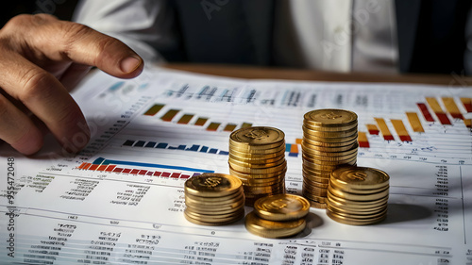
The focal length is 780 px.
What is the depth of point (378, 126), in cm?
43.3
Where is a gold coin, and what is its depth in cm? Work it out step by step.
Position in the image: (273, 226)
Opposite edges: (244, 224), (304, 228)
Size in the image = sqrt((304 - 244)^2 + (228 - 224)^2) = 60 px
Actual size ≈ 2.5 cm
Depth = focal length * actual size / size in the image = 780 * 2.5 / 60 = 32.5 cm
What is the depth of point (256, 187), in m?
0.354
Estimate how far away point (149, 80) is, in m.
0.517
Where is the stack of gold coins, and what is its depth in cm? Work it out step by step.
Position in the image: (326, 149)
Opposite edges: (311, 206), (337, 109)
Size in the image = sqrt((337 - 311)^2 + (206 - 109)^2) = 100 px
Actual size ≈ 4.5 cm
Depth = focal length * actual size / size in the image = 780 * 4.5 / 100 = 35.1 cm
